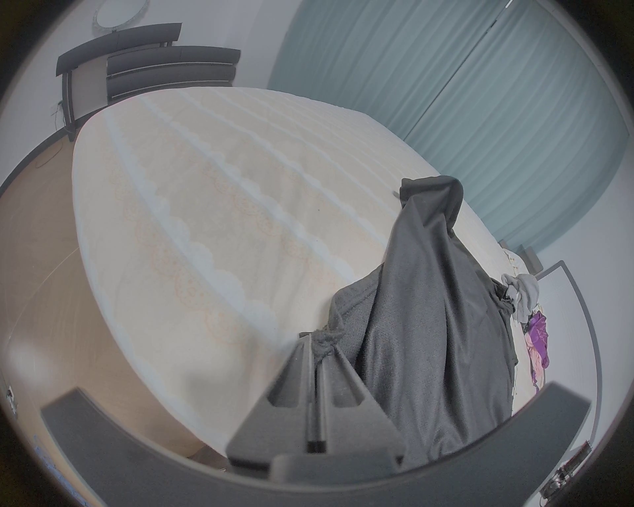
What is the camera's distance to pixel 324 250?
0.489 feet

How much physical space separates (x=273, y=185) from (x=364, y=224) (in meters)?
0.11

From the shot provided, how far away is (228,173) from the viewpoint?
0.484 ft

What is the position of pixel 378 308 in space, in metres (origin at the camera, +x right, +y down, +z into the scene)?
(0.047, 0.042, 0.122)

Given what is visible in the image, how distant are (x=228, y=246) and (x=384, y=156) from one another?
0.47m

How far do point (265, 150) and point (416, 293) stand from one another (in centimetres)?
23.9

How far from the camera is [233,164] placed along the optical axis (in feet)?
0.51

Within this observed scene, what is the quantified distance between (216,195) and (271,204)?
1.95 inches

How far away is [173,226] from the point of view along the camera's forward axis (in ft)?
0.33

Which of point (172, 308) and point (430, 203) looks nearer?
point (172, 308)

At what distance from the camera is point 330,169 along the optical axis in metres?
0.23

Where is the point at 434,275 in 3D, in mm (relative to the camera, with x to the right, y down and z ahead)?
(137, 25, 173)

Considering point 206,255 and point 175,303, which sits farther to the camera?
point 206,255

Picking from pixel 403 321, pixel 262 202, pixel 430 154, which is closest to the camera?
pixel 403 321

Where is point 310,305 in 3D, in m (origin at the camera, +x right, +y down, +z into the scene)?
(-0.004, 0.037, 0.118)

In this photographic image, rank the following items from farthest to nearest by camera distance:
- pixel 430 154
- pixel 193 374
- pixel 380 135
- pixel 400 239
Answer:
pixel 430 154 > pixel 380 135 > pixel 400 239 > pixel 193 374

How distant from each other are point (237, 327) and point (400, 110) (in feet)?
5.64

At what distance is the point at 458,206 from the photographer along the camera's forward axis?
0.25m

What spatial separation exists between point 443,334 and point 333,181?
0.22 m

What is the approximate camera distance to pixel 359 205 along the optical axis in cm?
21.1

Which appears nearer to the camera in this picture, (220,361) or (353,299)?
(220,361)

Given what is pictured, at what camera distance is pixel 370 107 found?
1161 millimetres

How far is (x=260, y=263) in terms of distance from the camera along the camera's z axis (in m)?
0.12
